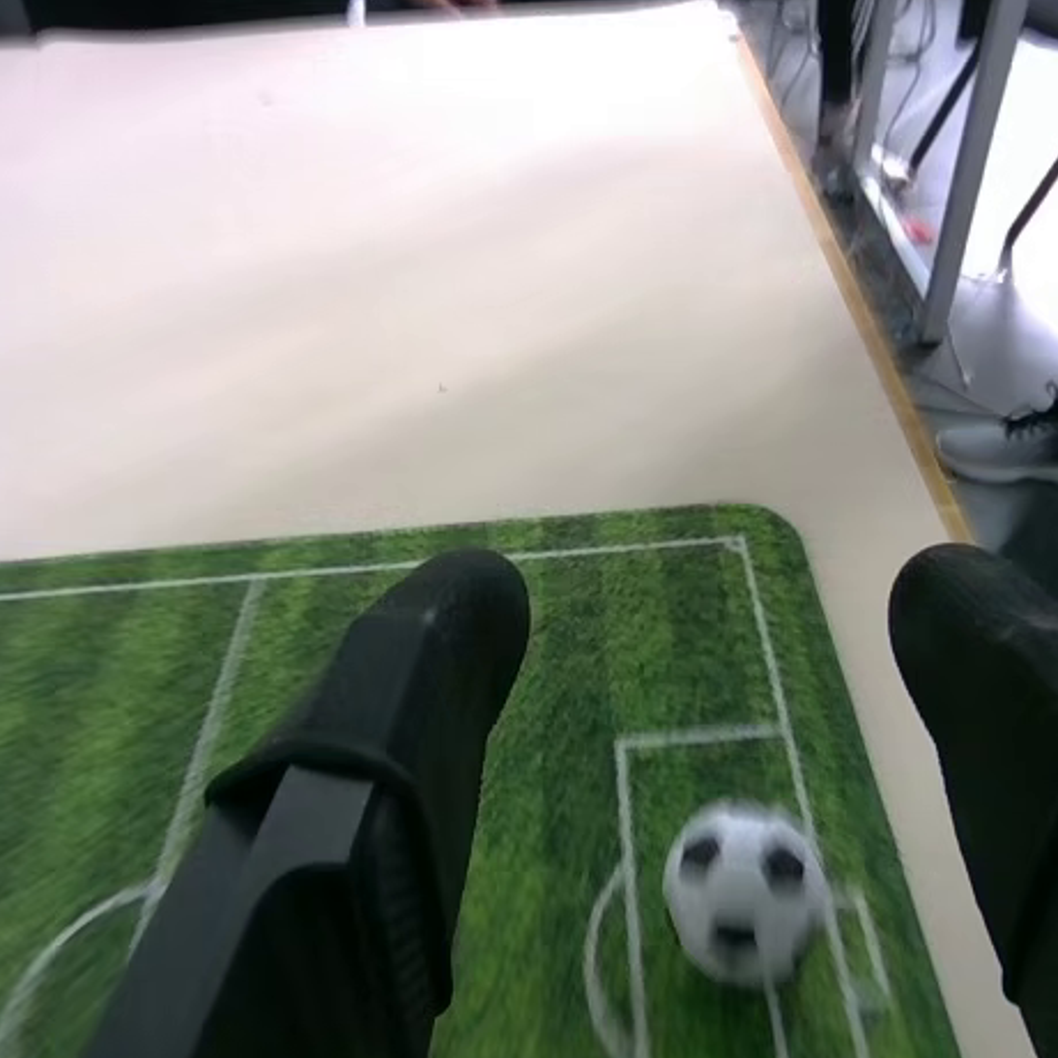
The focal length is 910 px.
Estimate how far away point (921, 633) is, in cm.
10.5
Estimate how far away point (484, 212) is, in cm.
33.9
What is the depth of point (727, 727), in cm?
16.5
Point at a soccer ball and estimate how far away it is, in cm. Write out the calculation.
Position in the image: (748, 898)
Edge pixels: (671, 918), (822, 868)
Size in the image = sqrt((822 - 671)^2 + (918 - 868)^2) = 159 px
True size: about 2.2 cm
Depth = focal length * true size / size in the image = 910 * 2.2 / 159 = 12.6 cm
